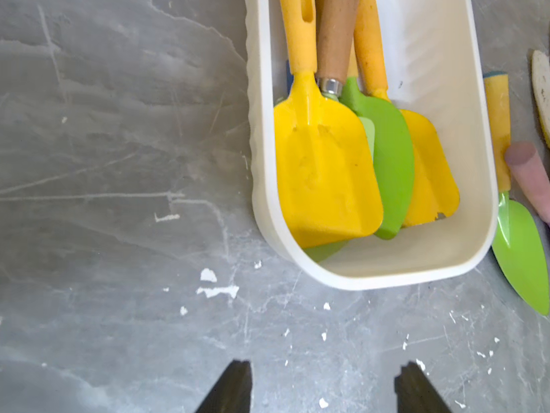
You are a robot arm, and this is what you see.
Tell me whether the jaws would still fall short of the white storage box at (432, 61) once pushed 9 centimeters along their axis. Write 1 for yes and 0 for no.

1

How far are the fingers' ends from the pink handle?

27.1 centimeters

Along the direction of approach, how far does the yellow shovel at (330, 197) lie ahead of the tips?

12.3 centimeters

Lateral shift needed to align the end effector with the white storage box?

9.4 centimeters to the right

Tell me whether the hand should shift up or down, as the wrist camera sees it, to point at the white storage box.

up

